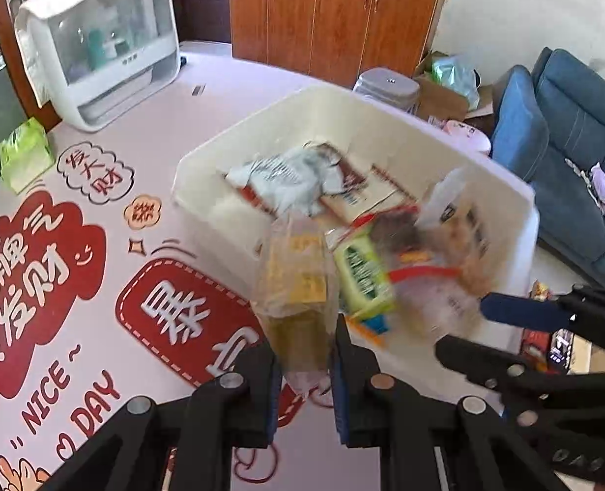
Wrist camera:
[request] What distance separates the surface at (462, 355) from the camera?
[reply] Approximately 12.2 cm.
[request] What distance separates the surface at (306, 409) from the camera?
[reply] Approximately 22.9 cm.
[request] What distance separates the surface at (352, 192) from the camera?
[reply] Approximately 31.2 cm.
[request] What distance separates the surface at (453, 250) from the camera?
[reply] Approximately 26.4 cm.
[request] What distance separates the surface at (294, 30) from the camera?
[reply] Approximately 159.2 cm.
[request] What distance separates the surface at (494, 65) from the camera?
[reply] Approximately 136.4 cm.
